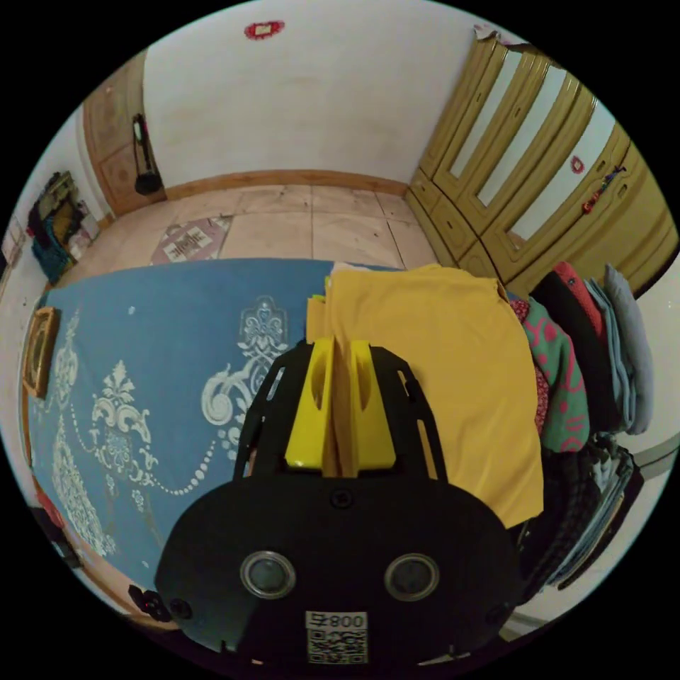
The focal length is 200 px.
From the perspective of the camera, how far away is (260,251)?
4.761 feet

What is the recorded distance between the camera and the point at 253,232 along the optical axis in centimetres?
153.1

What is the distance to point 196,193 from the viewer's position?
1684mm

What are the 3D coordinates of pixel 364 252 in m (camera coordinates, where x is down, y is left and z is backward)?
(-0.800, -0.190, -1.602)

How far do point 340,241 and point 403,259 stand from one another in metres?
0.59

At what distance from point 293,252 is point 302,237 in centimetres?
20.7

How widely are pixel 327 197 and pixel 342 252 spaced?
3.164 feet

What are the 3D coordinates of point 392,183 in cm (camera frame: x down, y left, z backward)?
(-206.3, -63.3, -199.1)

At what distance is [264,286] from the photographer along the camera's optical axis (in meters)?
0.52

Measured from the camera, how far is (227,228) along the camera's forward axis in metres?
1.52

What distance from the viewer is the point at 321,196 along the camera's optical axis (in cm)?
188.7

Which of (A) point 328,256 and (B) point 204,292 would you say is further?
(A) point 328,256

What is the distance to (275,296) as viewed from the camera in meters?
0.52

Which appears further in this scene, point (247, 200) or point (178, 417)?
point (247, 200)

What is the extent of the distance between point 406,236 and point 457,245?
0.57 metres

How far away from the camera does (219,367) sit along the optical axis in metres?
0.42

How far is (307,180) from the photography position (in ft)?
6.26

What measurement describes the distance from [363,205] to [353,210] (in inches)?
7.57

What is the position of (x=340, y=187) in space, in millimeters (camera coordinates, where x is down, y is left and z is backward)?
(-1983, 26, -2039)

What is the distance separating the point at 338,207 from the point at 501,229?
5.203 feet

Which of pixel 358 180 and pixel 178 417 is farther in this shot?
pixel 358 180
